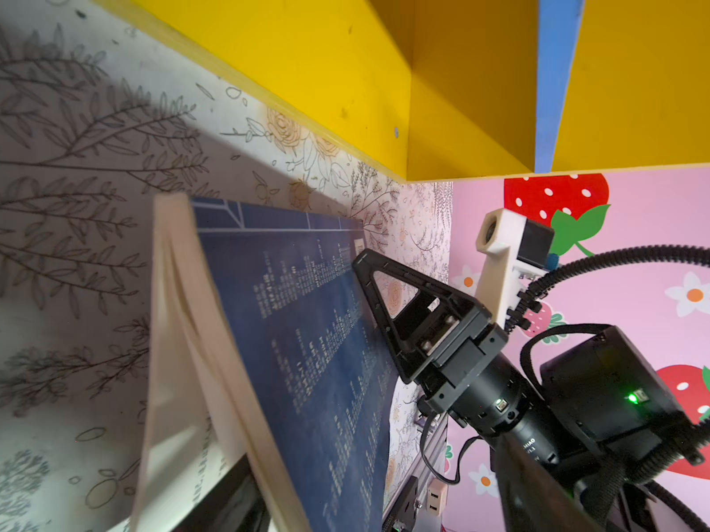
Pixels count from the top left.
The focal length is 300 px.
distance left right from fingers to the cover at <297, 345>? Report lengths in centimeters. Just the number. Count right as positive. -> -3.2
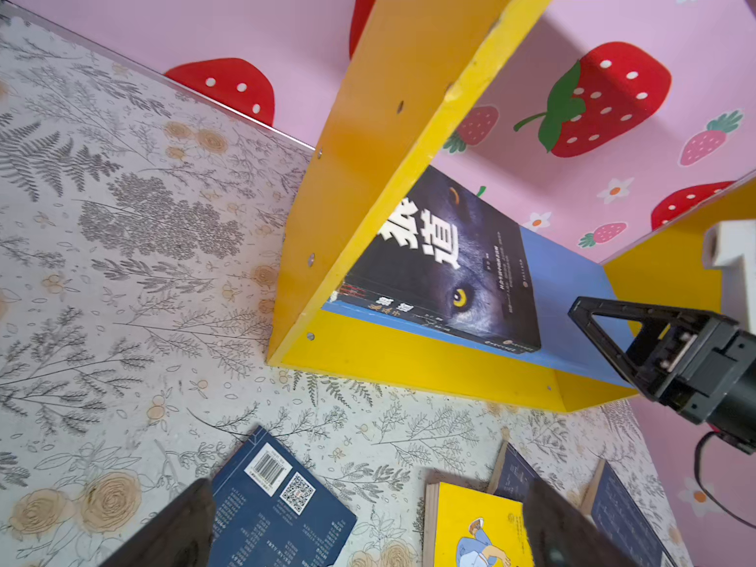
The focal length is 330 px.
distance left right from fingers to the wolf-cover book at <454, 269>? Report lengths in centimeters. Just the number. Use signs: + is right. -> 7.7
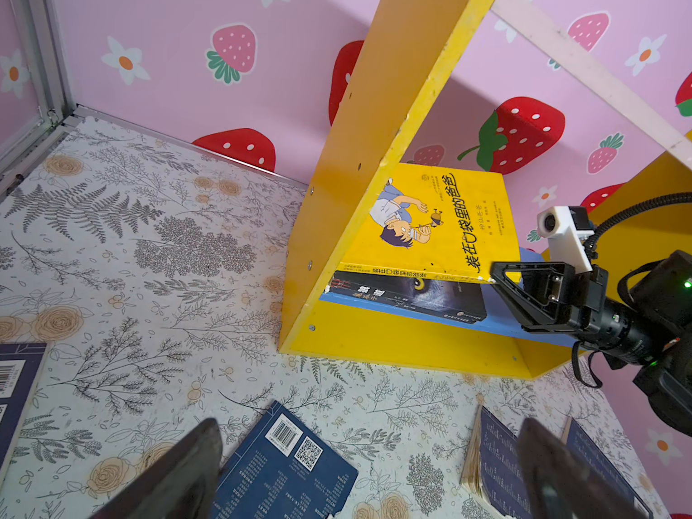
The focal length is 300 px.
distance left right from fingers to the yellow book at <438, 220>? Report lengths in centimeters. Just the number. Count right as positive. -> 8.4
